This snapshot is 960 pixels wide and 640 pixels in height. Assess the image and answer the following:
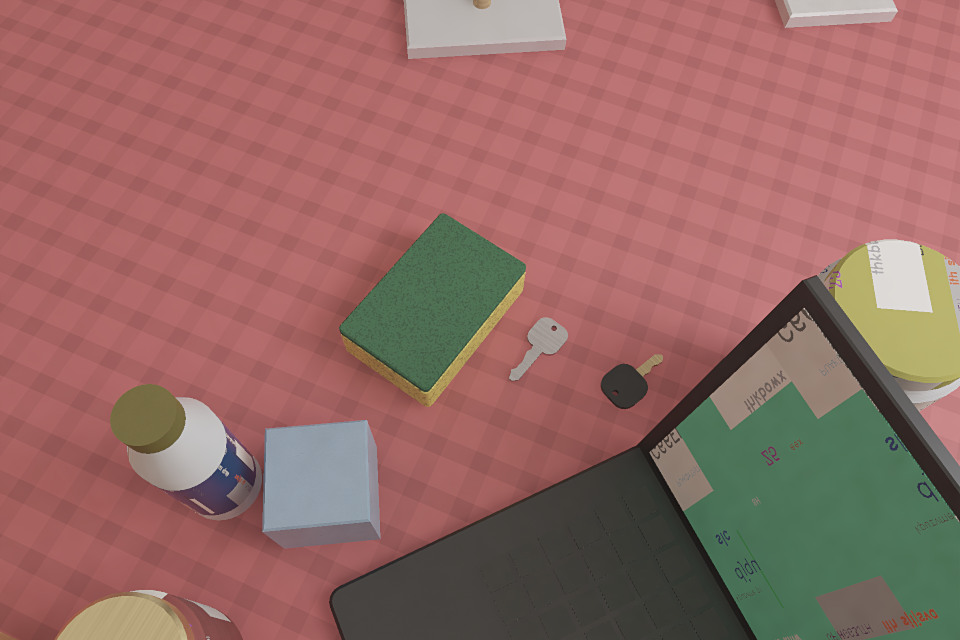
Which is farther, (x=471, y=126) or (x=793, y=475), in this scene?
(x=471, y=126)

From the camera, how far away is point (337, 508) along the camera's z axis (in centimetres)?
40.7

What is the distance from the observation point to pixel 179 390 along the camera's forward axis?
494 millimetres

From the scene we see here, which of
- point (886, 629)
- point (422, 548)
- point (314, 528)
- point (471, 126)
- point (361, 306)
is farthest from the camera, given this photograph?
point (471, 126)

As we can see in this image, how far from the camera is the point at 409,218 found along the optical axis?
555 mm

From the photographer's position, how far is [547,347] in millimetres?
509

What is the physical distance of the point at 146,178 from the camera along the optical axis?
1.857 ft

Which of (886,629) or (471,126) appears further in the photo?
(471,126)

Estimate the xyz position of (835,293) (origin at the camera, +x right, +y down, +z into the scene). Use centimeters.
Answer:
(16.9, -1.3, 36.1)

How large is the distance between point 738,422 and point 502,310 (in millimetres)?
185

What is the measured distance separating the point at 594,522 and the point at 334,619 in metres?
0.159

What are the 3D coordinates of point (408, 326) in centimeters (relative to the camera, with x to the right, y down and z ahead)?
(-4.5, 0.4, 47.9)

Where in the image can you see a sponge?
[433, 308]

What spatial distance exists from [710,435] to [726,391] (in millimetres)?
34

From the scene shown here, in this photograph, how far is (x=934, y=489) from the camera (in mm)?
282

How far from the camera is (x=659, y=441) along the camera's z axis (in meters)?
0.448

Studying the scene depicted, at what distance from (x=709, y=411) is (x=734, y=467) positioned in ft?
0.101

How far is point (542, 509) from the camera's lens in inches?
17.85
